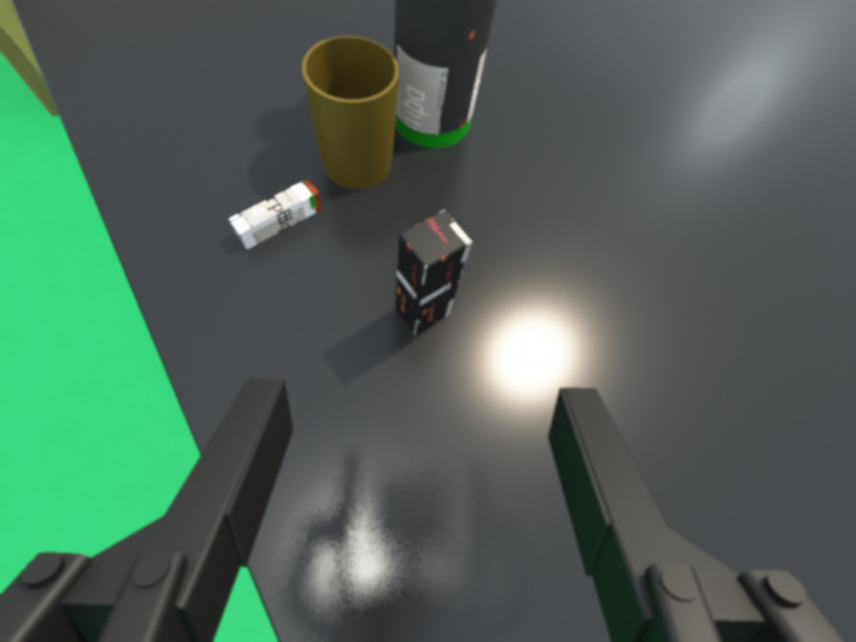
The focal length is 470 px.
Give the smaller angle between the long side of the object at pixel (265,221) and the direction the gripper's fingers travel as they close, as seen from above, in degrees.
39
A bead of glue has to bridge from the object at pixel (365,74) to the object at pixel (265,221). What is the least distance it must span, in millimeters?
21
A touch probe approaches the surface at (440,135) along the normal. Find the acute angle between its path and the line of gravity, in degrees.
89
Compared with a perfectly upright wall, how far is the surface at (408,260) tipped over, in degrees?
0
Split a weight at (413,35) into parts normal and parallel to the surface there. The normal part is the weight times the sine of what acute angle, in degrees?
0
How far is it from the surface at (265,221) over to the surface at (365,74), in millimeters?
129
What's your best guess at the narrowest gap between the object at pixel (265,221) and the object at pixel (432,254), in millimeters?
100
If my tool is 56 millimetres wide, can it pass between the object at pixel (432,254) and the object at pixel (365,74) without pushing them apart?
yes
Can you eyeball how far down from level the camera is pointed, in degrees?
66
